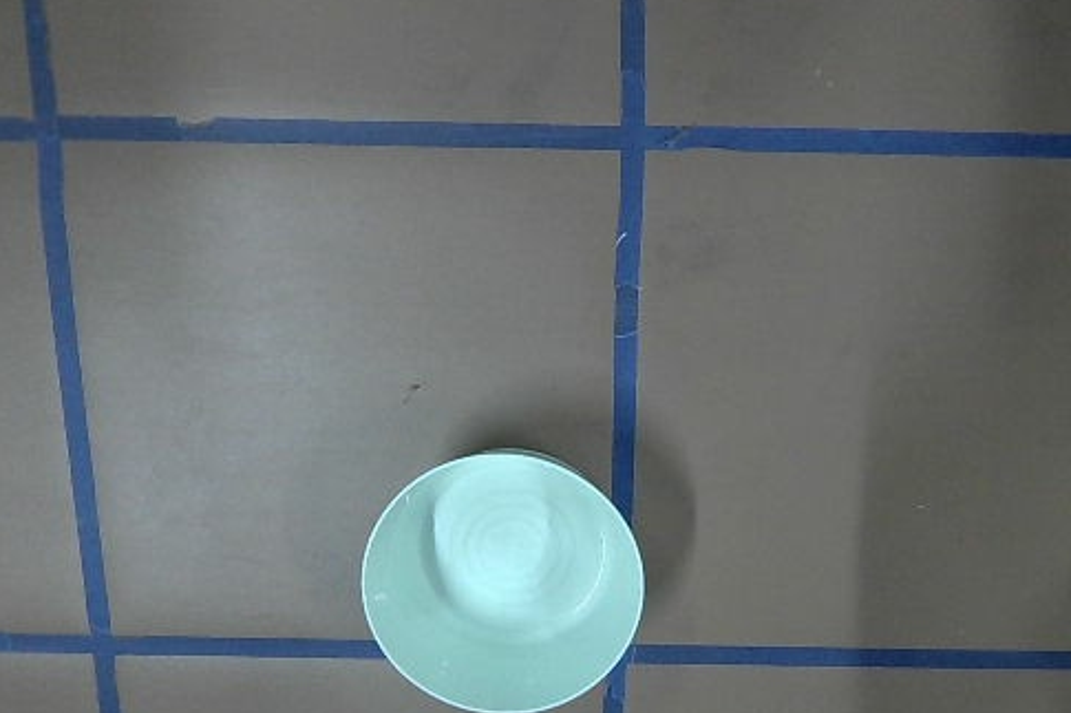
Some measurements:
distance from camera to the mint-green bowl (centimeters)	47.2
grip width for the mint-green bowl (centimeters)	11.7
